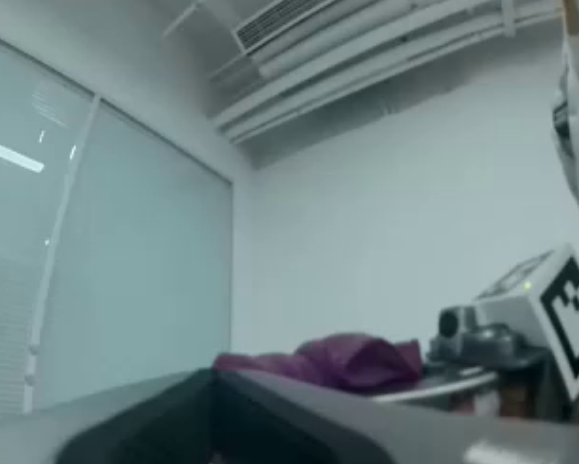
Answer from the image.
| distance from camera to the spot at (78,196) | 1.0 m |
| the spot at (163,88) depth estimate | 1.6 m |
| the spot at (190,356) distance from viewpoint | 1.4 m |
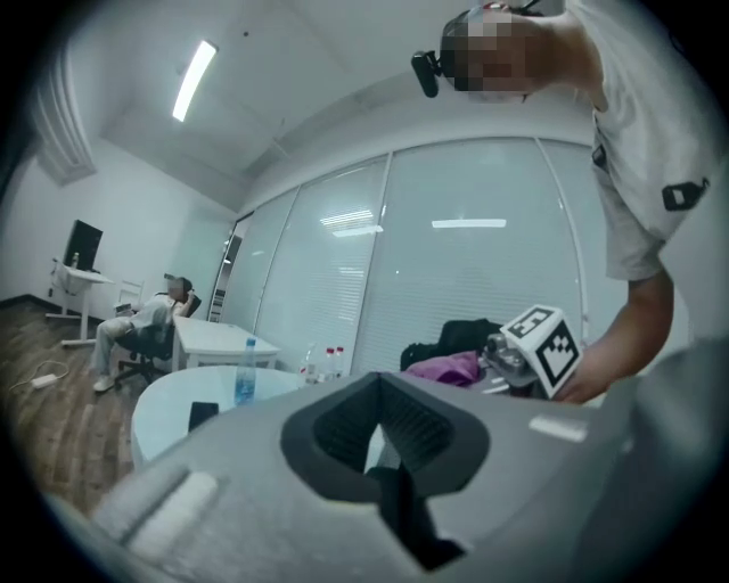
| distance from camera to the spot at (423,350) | 0.6 m |
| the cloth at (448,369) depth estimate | 0.2 m |
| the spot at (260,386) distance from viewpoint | 0.6 m |
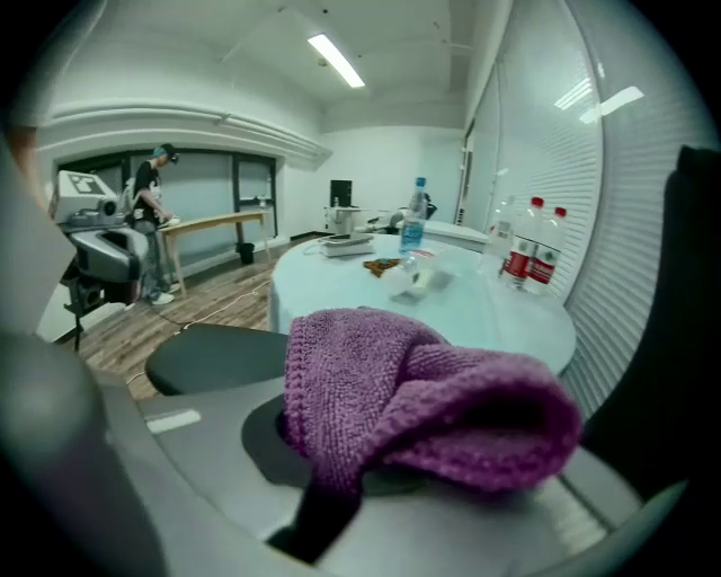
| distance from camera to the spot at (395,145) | 2.8 m |
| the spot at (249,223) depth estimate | 2.9 m |
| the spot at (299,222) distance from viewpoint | 3.9 m |
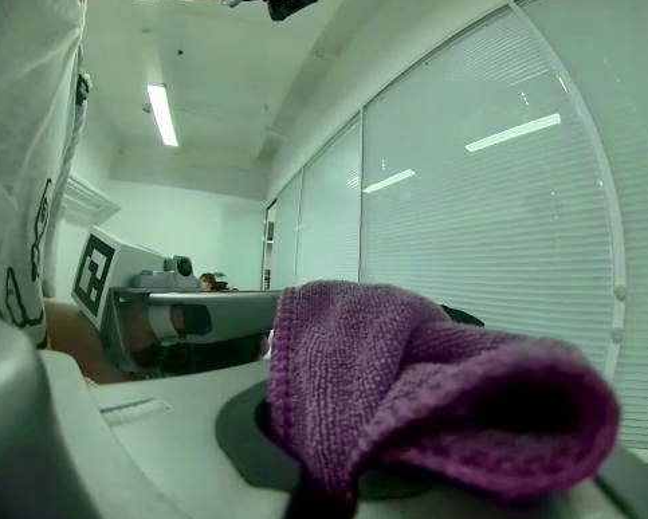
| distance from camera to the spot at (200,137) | 3.1 m |
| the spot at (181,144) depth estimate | 3.2 m |
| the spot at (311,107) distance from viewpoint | 2.2 m |
